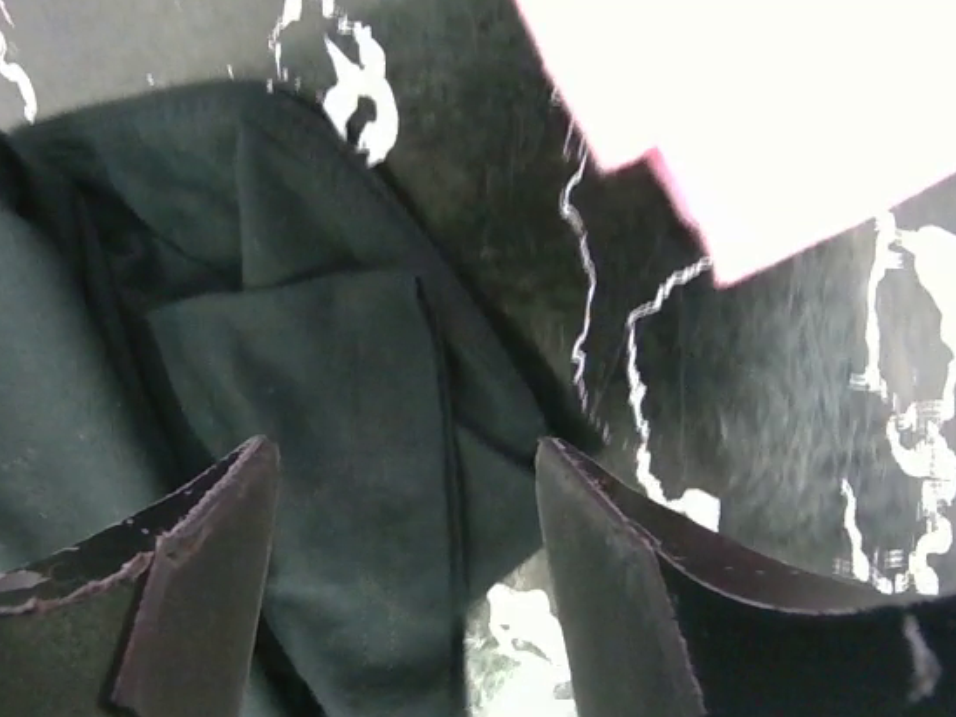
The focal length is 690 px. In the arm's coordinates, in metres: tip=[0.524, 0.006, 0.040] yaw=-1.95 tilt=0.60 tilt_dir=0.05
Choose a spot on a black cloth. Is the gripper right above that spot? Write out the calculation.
Black cloth: pixel (105, 295)
Spot straight below the gripper: (416, 437)
Offset right in the image ≈ -0.074 m
Offset up in the image ≈ 0.031 m
Image right, in the arm's axes = (cos(yaw), sin(yaw)) = (cos(-1.95), sin(-1.95)) = (-0.370, -0.929)
Image up, in the arm's axes = (-sin(yaw), cos(yaw)) = (0.929, -0.370)
Move = offset right · image right + offset up · image up = -0.074 · (-0.370, -0.929) + 0.031 · (0.929, -0.370) = (0.056, 0.057) m
Goal = tip + move = (0.524, 0.006) + (0.056, 0.057) = (0.580, 0.063) m
Length of the move = √(0.056² + 0.057²) = 0.080 m
Lined up (within 0.02 m)? 0.080 ≥ 0.02, so no
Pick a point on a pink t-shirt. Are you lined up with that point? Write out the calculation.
Pink t-shirt: pixel (784, 77)
Spot straight below the gripper: (416, 437)
Offset right in the image ≈ 0.067 m
Offset up in the image ≈ 0.076 m
Image right, in the arm's axes = (cos(yaw), sin(yaw)) = (cos(-1.95), sin(-1.95)) = (-0.370, -0.929)
Image up, in the arm's axes = (-sin(yaw), cos(yaw)) = (0.929, -0.370)
Move = offset right · image right + offset up · image up = 0.067 · (-0.370, -0.929) + 0.076 · (0.929, -0.370) = (0.046, -0.090) m
Goal = tip + move = (0.524, 0.006) + (0.046, -0.090) = (0.570, -0.084) m
Length of the move = √(0.046² + (-0.090)²) = 0.101 m
Lined up (within 0.02 m)? 0.101 ≥ 0.02, so no
